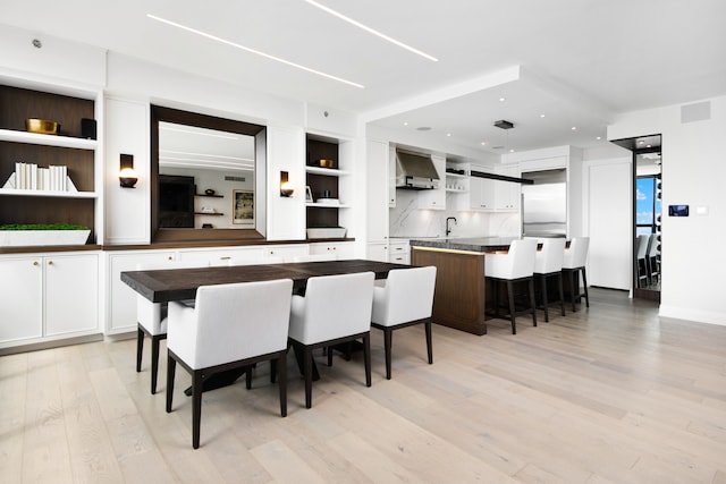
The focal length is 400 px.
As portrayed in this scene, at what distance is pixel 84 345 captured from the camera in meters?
3.62

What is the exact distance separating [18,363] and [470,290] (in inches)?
156

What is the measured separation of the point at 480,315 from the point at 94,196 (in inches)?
152

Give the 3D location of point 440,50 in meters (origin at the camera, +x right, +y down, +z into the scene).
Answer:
(0.69, -1.71, 3.52)

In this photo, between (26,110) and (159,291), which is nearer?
(159,291)

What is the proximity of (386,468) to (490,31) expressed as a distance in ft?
10.4

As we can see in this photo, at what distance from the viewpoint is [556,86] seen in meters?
4.27

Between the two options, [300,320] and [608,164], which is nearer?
[300,320]

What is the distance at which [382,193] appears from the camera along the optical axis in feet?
19.5

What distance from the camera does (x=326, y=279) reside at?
2379 mm

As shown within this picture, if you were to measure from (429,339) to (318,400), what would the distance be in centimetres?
104

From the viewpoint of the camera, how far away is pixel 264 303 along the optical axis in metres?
2.10

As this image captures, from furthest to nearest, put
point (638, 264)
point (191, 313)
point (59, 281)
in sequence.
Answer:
point (638, 264) > point (59, 281) > point (191, 313)

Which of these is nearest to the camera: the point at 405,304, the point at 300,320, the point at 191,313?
the point at 191,313

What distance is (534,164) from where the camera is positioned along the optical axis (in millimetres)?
7473

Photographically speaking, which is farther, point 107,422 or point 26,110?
point 26,110

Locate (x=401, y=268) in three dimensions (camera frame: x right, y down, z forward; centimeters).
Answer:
(31, 21, 324)

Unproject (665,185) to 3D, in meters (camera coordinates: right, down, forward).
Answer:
(3.84, -0.72, 5.03)

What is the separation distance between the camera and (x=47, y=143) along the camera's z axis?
361 cm

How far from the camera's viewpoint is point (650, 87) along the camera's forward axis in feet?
14.5

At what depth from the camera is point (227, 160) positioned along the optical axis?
4.82 metres

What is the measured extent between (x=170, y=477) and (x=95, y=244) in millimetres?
2905

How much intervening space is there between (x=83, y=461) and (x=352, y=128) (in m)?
4.82
